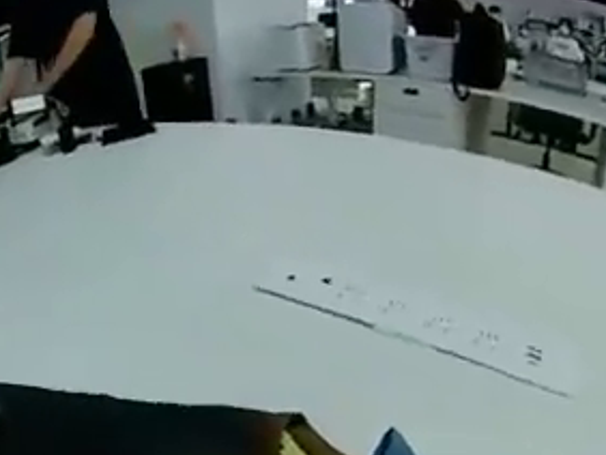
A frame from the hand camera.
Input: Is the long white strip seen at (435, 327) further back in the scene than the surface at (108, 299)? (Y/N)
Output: N
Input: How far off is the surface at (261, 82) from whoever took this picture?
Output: 110.3 inches
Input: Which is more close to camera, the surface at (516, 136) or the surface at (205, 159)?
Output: The surface at (205, 159)
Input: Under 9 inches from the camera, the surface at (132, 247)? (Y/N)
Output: N
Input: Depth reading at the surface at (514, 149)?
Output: 121.8 inches
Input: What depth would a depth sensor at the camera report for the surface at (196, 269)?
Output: 18.5 inches
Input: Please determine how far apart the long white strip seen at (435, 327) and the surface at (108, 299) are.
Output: 12.4 inches
